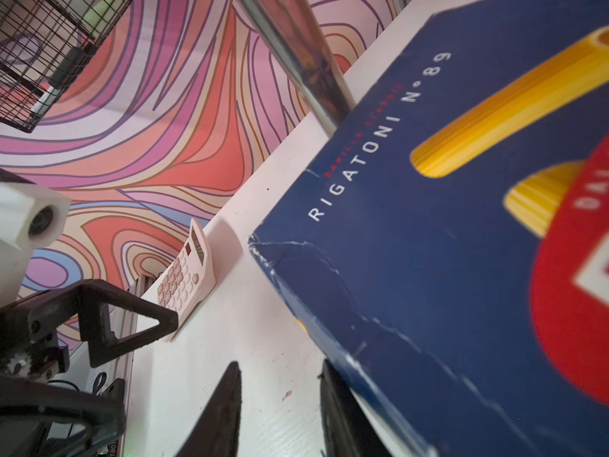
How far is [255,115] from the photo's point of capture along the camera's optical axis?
472mm

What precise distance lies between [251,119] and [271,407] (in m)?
0.427

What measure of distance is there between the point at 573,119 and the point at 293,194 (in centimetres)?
8.9

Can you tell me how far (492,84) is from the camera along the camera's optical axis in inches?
3.81

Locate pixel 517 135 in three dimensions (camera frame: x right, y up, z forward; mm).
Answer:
(61, 25, 82)

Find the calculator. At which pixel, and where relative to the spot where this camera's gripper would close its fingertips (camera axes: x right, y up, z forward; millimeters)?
(187, 274), offset (-160, -12, 263)

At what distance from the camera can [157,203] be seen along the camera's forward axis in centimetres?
47.0

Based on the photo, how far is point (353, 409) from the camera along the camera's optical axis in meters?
0.071

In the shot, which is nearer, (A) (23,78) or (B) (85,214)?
(A) (23,78)

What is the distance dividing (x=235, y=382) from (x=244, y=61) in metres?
0.471

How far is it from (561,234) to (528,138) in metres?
0.031

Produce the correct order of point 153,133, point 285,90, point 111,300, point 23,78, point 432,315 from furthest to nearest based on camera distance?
1. point 285,90
2. point 153,133
3. point 23,78
4. point 111,300
5. point 432,315

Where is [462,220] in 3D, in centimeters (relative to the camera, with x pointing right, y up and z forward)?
(4.3, 0.2, 7.7)

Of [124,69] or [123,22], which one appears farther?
[124,69]

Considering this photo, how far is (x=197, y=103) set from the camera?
422 millimetres

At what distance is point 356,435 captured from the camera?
63 mm

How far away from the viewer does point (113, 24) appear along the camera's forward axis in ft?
0.816

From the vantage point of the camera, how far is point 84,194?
409mm
